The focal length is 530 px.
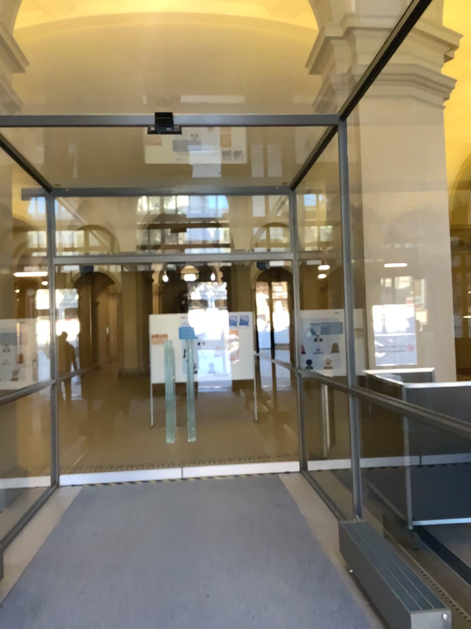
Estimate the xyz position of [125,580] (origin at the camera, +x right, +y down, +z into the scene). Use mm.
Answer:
(-703, 1748, 3379)

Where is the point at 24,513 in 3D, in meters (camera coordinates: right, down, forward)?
(-1.82, 1.78, 4.55)

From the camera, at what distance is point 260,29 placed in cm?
289

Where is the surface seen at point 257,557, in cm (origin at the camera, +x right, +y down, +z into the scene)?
(16, 172, 362)

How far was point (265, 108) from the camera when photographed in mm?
3980

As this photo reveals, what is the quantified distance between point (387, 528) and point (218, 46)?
3.65 m

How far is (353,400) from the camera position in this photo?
396 cm

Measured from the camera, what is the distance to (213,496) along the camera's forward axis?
488 cm

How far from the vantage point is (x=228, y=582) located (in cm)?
330

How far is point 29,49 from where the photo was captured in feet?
9.90

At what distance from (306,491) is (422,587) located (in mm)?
2355

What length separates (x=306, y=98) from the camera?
384 centimetres

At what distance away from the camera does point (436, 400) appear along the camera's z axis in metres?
4.11

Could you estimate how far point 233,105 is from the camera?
12.8ft

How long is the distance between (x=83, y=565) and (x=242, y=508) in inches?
57.6

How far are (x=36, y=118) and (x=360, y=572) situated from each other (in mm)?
3766

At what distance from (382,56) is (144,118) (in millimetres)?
1768

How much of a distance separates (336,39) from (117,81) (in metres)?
1.41
